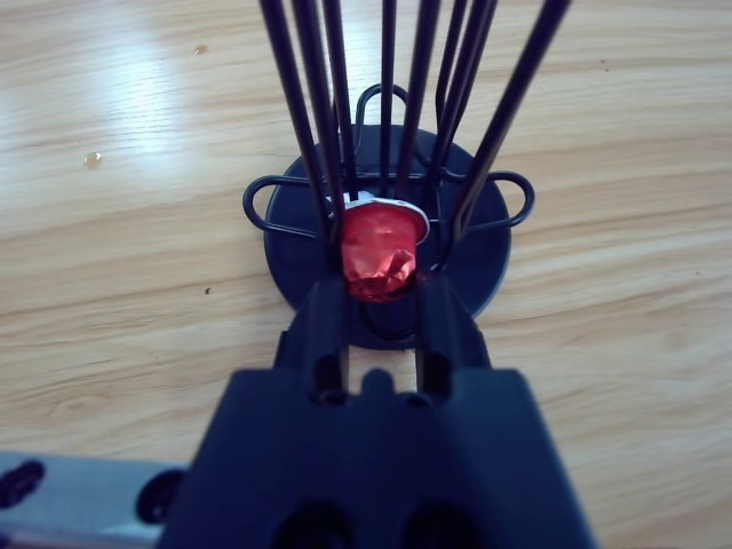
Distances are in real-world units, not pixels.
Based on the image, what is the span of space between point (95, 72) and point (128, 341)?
0.16m

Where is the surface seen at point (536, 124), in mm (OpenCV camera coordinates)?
(89, -92, 186)

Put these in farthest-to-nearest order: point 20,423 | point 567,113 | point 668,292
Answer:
point 567,113 → point 668,292 → point 20,423

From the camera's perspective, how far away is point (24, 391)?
0.13m

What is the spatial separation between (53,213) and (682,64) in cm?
36.8

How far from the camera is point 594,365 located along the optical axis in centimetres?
14.7

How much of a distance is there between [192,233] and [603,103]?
234mm

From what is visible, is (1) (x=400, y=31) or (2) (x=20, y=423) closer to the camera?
(2) (x=20, y=423)

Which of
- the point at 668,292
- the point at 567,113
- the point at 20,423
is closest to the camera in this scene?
the point at 20,423

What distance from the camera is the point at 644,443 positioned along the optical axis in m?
0.14

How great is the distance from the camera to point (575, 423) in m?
0.14

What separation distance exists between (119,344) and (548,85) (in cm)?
25.7

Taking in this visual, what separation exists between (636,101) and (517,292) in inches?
5.80

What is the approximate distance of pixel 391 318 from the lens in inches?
5.62

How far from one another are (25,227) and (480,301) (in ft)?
0.70

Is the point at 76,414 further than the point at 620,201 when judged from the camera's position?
No

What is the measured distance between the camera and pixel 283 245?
0.15m

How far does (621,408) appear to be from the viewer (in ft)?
0.47

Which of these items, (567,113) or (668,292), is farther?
(567,113)

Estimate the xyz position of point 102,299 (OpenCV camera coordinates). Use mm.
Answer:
(-119, 3, 147)

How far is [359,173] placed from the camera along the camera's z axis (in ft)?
0.52

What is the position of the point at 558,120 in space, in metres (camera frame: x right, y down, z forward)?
(0.102, -0.095, 0.188)

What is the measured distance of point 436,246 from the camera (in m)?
0.15
